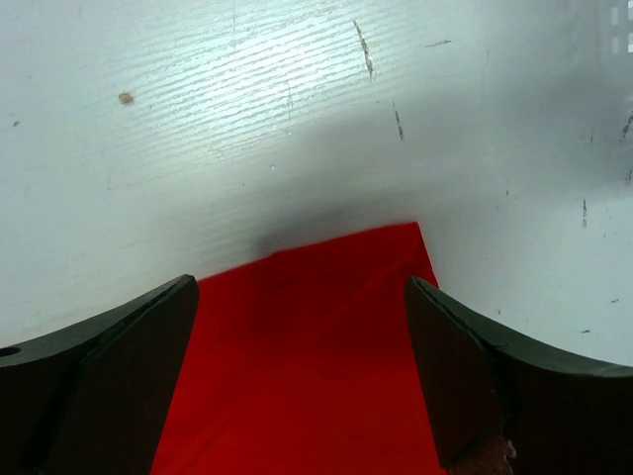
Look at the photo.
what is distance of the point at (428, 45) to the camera 6.7 inches from the camera.
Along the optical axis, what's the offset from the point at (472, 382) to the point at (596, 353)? The point at (596, 353) sits 5.1 inches further back.
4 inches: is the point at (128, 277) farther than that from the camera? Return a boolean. true
